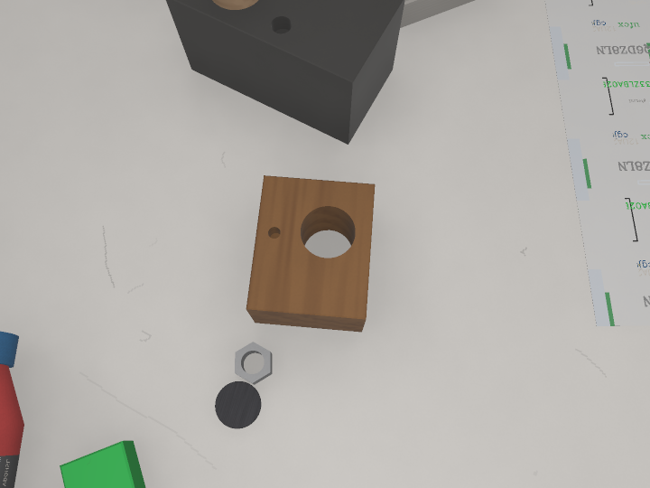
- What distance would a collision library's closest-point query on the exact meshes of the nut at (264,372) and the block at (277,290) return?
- 1 centimetre
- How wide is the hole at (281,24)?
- 1 centimetre
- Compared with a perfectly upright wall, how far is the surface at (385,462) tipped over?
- 90°
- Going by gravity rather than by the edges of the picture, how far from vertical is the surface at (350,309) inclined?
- 90°
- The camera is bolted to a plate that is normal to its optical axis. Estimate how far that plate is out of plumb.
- 72°
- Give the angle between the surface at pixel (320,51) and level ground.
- 0°
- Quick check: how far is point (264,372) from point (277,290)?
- 4 centimetres
